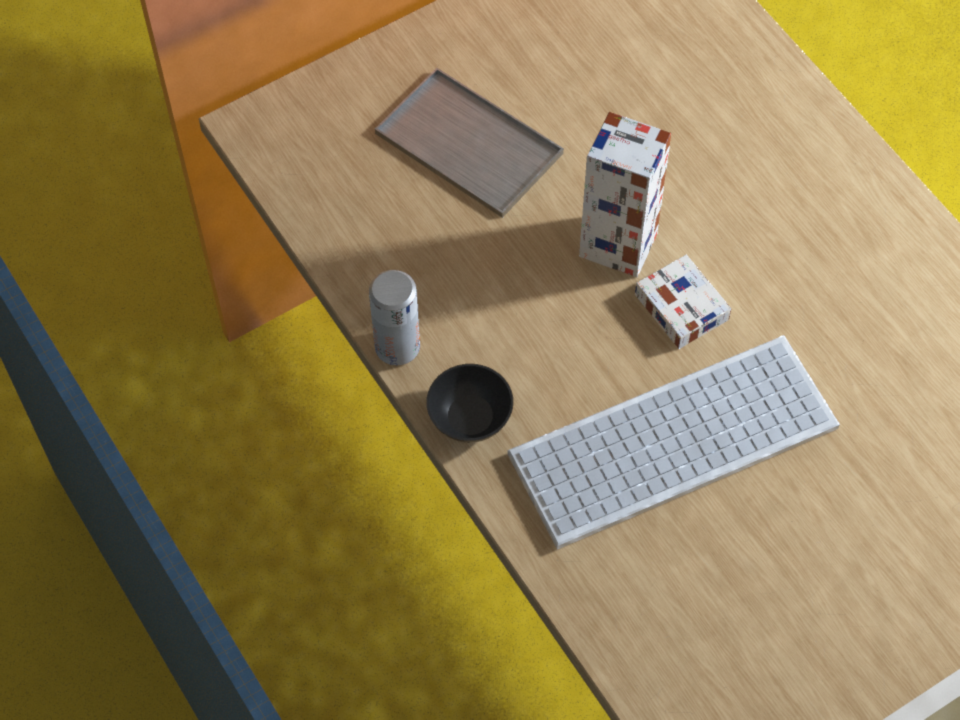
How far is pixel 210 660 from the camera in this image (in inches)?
70.40

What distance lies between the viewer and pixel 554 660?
8.910 ft

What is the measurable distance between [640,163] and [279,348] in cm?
104.1

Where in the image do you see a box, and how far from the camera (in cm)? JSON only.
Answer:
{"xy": [623, 193], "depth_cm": 211.5}

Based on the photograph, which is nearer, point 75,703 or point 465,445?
point 465,445

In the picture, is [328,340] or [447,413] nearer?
[447,413]

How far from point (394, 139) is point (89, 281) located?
87.7cm

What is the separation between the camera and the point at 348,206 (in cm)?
230.5

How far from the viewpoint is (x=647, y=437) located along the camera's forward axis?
212.8cm

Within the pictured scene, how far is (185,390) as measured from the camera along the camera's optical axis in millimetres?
2936

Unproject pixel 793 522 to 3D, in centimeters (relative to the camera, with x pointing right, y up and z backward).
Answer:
(35.0, -18.2, -209.4)

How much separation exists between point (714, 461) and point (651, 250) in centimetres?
29.9

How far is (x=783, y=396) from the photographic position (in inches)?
84.75

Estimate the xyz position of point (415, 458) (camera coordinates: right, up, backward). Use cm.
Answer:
(-9.9, -15.1, -287.6)

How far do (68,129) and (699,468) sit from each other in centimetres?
152.2

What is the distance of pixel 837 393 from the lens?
2173 mm

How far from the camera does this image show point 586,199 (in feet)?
7.075

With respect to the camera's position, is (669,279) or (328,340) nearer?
(669,279)
